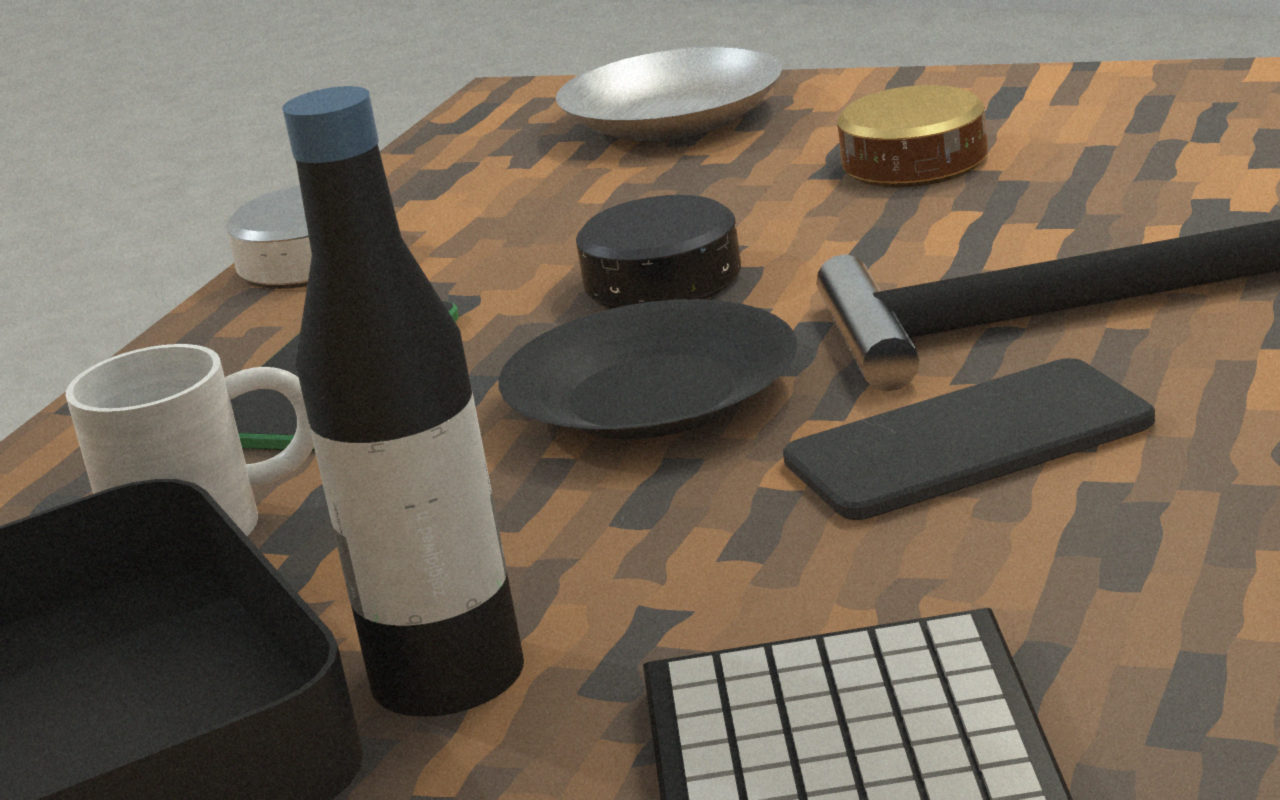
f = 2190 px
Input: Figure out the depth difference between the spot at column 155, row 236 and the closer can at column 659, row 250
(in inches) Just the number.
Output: 115.1
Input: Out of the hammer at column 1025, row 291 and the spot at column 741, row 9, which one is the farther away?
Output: spot at column 741, row 9
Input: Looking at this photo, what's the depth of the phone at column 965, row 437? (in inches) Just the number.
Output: 37.1
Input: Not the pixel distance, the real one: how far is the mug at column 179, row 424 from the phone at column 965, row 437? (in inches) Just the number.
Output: 13.2
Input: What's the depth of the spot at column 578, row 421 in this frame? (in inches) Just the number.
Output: 39.8
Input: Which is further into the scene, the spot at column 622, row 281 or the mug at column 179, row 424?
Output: spot at column 622, row 281
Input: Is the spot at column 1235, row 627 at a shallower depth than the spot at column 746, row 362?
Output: Yes
